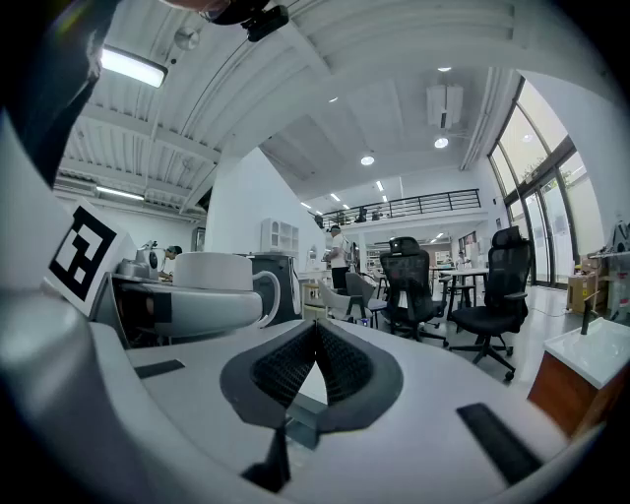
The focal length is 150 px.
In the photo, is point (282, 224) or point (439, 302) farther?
point (282, 224)

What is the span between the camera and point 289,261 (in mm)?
1841

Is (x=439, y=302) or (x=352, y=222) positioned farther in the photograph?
(x=352, y=222)

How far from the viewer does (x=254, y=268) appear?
1.612 m

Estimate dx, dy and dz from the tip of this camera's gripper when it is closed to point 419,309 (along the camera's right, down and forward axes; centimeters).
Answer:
(93.1, 50.1, 101.4)

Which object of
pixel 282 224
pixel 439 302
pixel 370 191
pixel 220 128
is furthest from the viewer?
pixel 370 191

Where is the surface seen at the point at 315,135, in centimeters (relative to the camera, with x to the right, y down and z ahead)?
(-3.6, -430.5, 491.1)

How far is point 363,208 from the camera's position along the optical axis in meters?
6.610

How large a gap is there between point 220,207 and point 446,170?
7.195 metres

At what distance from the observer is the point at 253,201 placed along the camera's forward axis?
2.930 m

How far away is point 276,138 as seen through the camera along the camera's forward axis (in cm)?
491.4

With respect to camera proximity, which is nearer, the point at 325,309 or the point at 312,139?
the point at 325,309

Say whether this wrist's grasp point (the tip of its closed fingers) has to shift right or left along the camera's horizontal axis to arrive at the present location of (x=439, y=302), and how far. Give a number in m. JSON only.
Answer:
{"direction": "right", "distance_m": 1.228}

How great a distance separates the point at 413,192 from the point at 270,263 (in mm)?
6464

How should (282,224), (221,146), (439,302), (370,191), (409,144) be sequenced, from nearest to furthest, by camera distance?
(439,302)
(221,146)
(282,224)
(409,144)
(370,191)

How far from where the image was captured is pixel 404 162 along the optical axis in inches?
200.48

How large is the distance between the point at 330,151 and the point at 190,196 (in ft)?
17.687

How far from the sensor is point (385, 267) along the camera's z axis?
142.9 cm

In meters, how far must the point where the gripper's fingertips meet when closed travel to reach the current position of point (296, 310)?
1.890

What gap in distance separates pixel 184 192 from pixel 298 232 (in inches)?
117.06

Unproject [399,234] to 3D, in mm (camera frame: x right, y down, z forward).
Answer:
(3475, -546, 5778)

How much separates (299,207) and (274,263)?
10.329 ft

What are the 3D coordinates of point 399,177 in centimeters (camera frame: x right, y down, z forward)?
(363.8, -308.7, 571.4)

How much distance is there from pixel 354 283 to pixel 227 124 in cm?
251.3

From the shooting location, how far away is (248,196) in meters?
2.821

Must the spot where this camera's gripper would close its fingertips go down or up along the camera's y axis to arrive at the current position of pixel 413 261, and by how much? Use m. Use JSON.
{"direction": "down", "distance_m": 0.064}

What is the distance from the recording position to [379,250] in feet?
21.024
